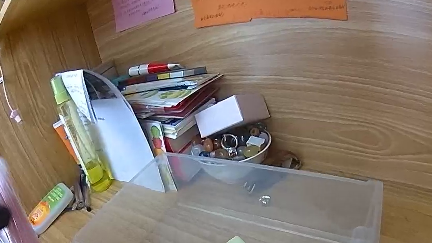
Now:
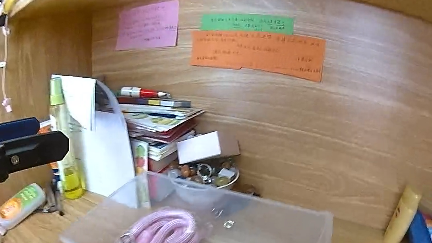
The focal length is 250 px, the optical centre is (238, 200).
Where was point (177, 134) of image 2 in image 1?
[192, 106]
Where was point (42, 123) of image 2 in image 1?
[55, 124]
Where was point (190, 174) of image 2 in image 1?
[214, 148]
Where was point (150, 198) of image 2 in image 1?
[175, 181]
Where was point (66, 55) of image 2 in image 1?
[68, 50]
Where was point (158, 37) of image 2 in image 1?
[155, 7]
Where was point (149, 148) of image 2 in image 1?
[164, 126]
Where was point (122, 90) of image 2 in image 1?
[130, 71]
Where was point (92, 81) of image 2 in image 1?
[80, 72]
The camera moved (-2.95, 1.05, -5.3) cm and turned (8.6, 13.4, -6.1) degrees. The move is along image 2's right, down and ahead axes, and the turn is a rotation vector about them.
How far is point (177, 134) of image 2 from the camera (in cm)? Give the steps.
Same point in image 1: (192, 106)
Lens distortion: too large to triangulate
Depth by eye ≈ 35.4 cm
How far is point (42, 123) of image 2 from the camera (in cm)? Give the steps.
Same point in image 1: (55, 124)
Lens distortion: too large to triangulate
Depth by eye ≈ 34.7 cm
